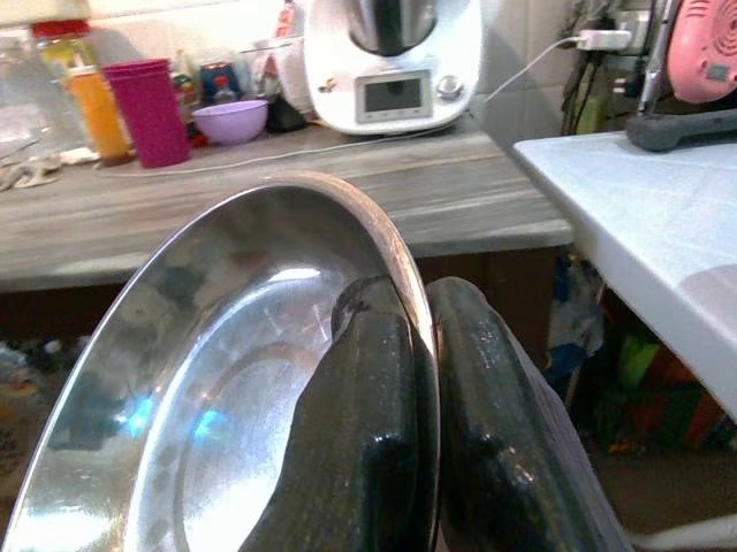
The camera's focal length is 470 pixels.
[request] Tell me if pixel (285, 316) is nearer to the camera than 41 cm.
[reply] Yes.
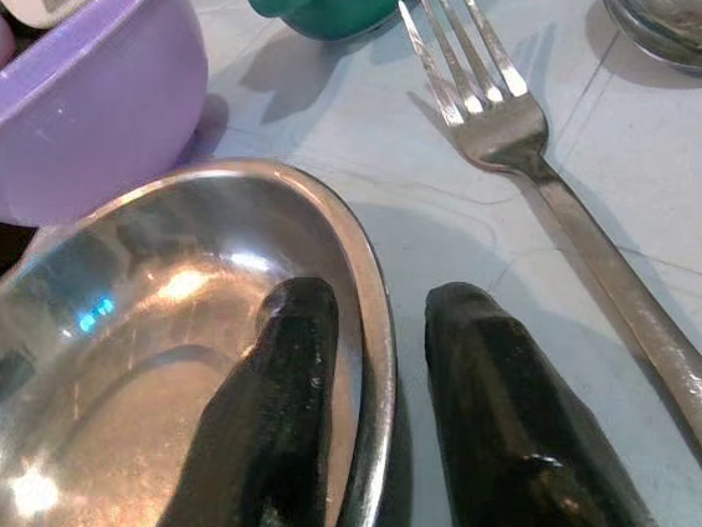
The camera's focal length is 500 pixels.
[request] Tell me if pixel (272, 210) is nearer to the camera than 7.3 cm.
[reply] No.
